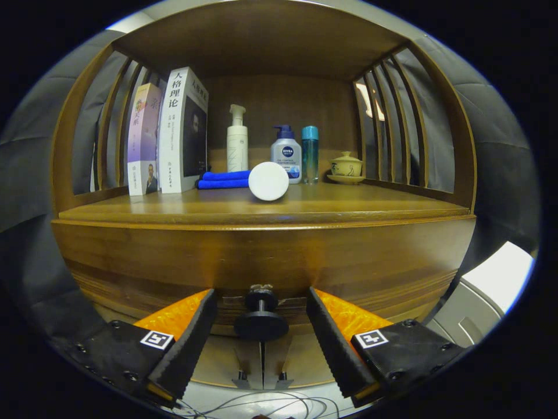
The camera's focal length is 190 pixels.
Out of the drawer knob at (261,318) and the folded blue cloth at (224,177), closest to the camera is the drawer knob.
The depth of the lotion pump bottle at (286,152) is 35.7 cm.
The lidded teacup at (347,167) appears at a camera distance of 38.3 cm.
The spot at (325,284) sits 13.9 cm from the camera.
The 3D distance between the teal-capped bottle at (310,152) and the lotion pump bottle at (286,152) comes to 5.4 cm.
